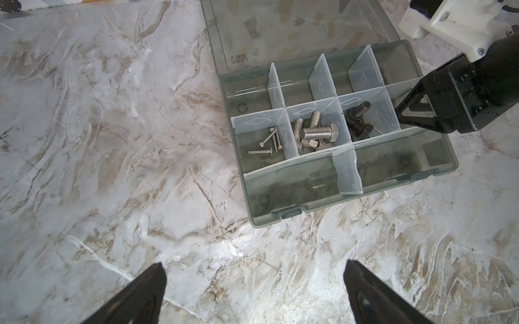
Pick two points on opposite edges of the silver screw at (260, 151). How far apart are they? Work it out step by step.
Physical size ≈ 3.6 cm
Edge pixels: (248, 151), (272, 151)
Apparent size = 272 − 248 = 24 px
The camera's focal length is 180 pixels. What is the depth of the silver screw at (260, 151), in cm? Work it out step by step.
Distance from the camera = focal length × physical size ÷ apparent size = 180 × 3.6 ÷ 24 = 27.0 cm
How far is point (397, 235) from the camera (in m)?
0.280
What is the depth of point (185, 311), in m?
0.244
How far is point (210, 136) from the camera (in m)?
0.284
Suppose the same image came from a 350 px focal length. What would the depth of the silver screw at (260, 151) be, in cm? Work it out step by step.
Distance from the camera = focal length × physical size ÷ apparent size = 350 × 3.6 ÷ 24 = 52.5 cm
